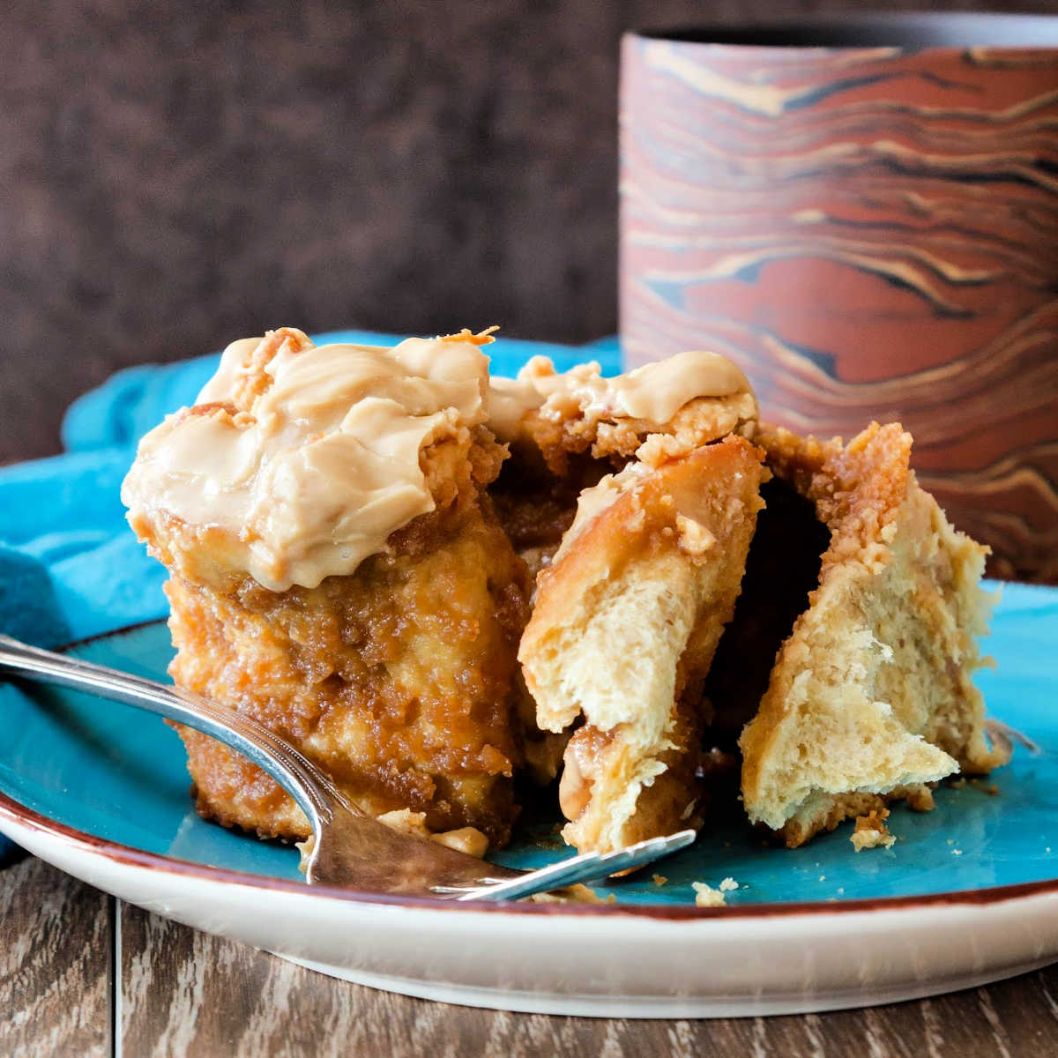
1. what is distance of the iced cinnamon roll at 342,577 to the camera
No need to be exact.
Its depth is about 30 centimeters.
